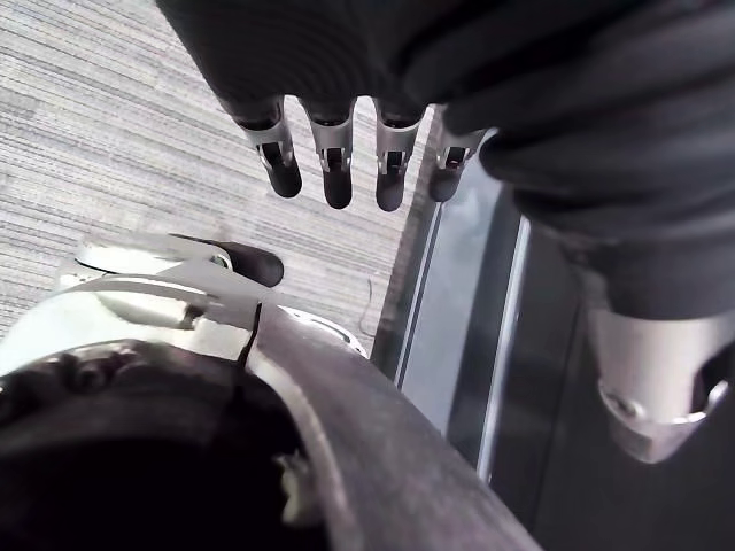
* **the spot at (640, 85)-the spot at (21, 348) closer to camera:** the spot at (640, 85)
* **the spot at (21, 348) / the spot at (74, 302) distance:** 0.021 meters
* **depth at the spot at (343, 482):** 0.076 meters
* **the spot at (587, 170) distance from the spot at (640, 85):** 0.013 meters
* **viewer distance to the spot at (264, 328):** 0.132 meters
